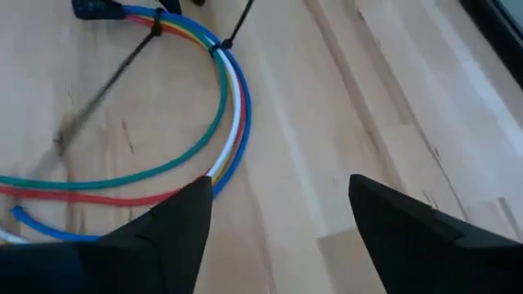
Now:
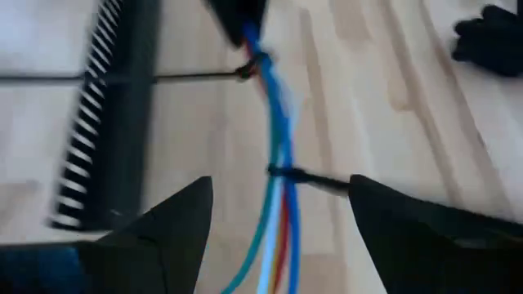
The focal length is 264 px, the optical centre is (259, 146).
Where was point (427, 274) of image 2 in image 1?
on the gripper
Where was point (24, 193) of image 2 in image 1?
out of view
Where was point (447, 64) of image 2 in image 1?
out of view
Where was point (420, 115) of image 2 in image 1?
out of view
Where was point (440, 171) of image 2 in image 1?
[319, 41]
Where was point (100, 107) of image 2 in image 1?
out of view
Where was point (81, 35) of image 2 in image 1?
out of view
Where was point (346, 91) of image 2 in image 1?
out of view
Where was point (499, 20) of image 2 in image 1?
out of view
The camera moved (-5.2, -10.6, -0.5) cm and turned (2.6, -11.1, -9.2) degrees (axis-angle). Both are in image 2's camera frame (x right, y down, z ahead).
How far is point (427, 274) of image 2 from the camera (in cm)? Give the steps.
Same point in image 1: it moves with the camera, so can't triangulate
Estimated depth ~ 6.5 cm
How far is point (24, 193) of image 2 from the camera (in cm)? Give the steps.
Same point in image 1: out of view, so can't triangulate
Estimated depth ~ 24.3 cm
